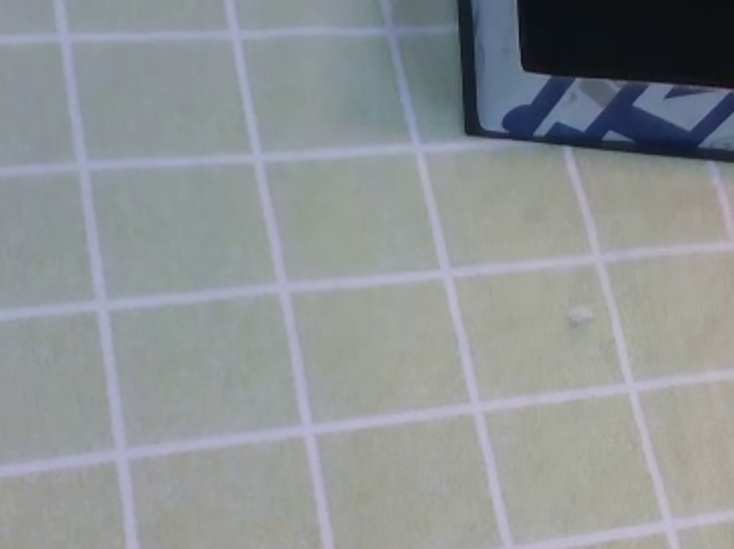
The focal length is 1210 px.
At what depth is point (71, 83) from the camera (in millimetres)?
338

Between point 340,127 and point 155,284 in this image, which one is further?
point 340,127

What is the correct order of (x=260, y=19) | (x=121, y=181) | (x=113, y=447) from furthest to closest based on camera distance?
(x=260, y=19), (x=121, y=181), (x=113, y=447)

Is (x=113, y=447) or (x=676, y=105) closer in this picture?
(x=113, y=447)

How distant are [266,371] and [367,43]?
0.110 metres

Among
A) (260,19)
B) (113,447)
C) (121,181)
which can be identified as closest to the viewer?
(113,447)

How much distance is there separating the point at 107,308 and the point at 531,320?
0.117 metres

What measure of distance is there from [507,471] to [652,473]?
0.136 ft

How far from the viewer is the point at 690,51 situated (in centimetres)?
34.5

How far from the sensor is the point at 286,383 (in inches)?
12.51

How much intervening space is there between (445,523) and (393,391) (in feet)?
0.123

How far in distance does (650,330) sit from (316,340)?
0.322 ft

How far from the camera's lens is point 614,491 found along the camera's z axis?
32.6 centimetres

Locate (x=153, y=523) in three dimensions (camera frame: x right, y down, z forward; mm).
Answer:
(-52, 61, 296)

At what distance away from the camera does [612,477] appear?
328 millimetres

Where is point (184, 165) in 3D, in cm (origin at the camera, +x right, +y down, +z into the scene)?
(-5.0, -3.0, 33.6)

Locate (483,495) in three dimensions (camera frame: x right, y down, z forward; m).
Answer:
(0.031, 0.058, 0.317)

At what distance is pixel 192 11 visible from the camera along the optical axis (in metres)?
0.356

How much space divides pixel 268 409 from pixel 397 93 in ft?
0.351

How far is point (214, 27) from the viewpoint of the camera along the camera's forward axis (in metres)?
0.356

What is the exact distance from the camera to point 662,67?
1.119 feet

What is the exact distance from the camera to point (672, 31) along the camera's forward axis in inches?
13.62

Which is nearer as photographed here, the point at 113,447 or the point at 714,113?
the point at 113,447
